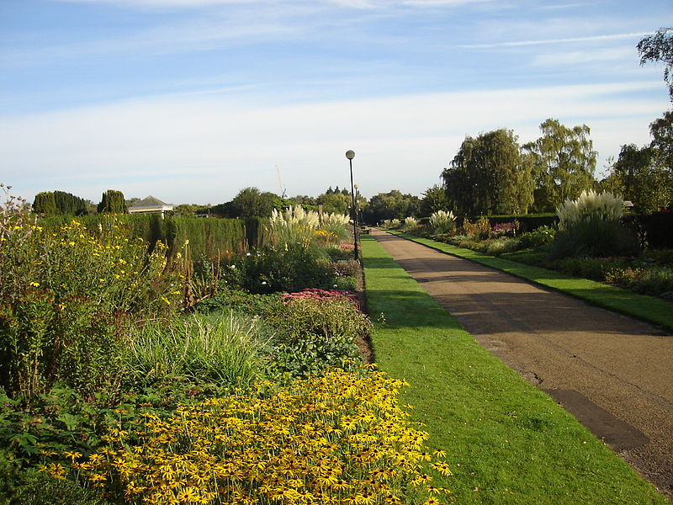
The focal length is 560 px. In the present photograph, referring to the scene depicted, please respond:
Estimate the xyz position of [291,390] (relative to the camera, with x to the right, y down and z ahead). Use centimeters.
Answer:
(-43, 133, 534)

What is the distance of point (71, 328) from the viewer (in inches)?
179

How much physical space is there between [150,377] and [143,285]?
2.10 meters

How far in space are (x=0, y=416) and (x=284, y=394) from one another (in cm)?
210

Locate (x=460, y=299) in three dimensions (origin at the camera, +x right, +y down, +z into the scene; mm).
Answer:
(3083, 1160, 13797)

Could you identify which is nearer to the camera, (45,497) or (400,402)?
(45,497)

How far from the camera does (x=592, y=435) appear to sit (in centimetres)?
523

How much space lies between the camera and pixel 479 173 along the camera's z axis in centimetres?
4216

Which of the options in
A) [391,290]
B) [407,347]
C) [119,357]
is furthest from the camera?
[391,290]

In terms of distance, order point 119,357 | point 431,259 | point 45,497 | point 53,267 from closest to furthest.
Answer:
point 45,497
point 119,357
point 53,267
point 431,259

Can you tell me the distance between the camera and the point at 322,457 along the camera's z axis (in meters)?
3.37

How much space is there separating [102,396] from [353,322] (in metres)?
5.17

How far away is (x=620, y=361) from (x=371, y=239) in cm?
3855

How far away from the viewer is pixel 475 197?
42438 mm

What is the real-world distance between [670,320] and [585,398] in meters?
4.72

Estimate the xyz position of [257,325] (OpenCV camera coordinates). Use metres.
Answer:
(-1.20, 1.11, 8.45)

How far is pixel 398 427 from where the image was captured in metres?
3.82

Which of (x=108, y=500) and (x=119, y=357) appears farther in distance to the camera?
(x=119, y=357)

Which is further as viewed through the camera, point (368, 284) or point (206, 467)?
point (368, 284)

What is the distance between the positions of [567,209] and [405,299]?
9.58 metres

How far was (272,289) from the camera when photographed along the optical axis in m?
13.0

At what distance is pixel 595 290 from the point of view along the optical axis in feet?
44.6

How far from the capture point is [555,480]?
4.37m
